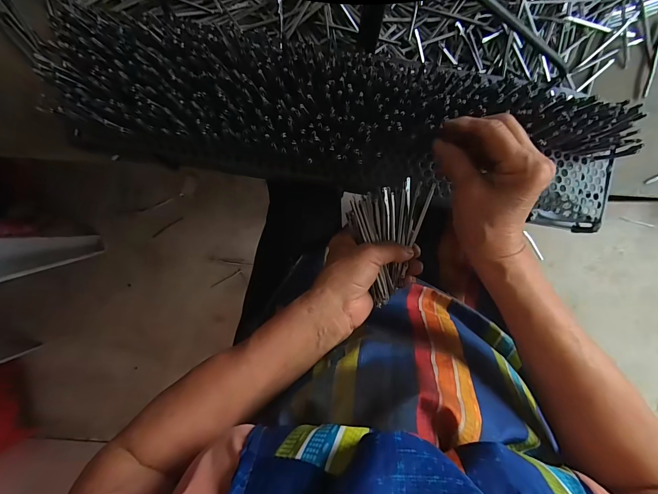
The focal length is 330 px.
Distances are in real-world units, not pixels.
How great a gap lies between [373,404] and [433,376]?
5.6 centimetres

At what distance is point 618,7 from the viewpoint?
38.6 centimetres

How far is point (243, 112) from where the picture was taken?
1.023 feet

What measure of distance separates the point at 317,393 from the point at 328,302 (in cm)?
7.4

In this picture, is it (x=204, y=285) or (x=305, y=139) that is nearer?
(x=305, y=139)

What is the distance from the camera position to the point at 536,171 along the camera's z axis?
8.95 inches

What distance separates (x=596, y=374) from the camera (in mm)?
252

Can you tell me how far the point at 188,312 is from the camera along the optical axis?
95.0 cm

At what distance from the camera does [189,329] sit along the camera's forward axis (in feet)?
3.132

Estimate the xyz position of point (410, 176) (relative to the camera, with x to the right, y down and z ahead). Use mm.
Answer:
(89, -76, 344)

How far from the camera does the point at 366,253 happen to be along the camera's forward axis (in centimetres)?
30.6

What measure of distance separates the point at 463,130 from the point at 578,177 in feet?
0.623

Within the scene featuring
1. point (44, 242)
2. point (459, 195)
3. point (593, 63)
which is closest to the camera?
point (459, 195)

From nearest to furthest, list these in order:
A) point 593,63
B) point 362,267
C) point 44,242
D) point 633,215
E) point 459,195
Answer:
point 459,195 < point 362,267 < point 593,63 < point 44,242 < point 633,215

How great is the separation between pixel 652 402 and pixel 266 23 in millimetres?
1407

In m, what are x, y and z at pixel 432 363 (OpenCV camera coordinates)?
(0.092, 0.102, 0.290)

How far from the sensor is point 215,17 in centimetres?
40.8

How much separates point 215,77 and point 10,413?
1108mm

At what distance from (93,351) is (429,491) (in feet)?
3.928

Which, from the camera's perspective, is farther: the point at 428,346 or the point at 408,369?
the point at 428,346

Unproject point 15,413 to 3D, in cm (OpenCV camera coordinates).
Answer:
(-82.9, 43.8, 91.1)

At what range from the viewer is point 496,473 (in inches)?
7.46

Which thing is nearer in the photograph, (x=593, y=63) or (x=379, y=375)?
(x=379, y=375)
